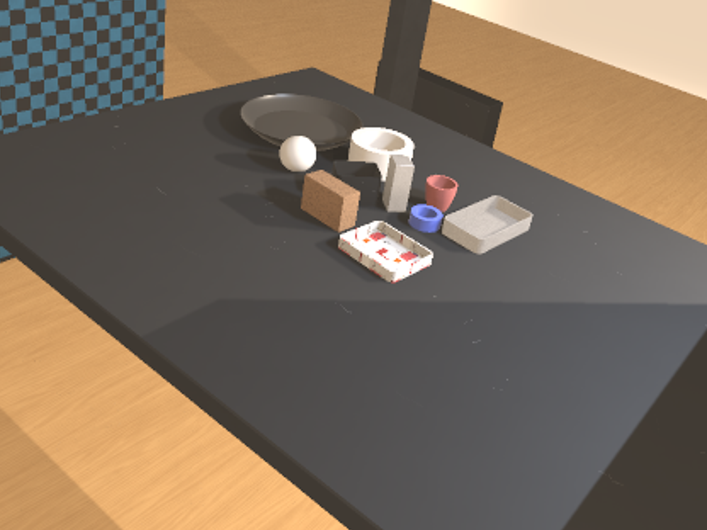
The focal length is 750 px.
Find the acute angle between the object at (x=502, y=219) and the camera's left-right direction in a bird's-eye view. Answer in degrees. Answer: About 44 deg
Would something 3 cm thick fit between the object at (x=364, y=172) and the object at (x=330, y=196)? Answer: No
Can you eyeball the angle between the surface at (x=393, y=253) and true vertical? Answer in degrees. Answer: About 90 deg
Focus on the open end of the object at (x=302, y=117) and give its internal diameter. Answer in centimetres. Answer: About 21 cm
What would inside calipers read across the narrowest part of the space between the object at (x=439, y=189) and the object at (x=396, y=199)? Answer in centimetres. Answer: About 3 cm
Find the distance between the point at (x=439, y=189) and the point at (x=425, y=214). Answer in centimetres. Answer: About 4 cm
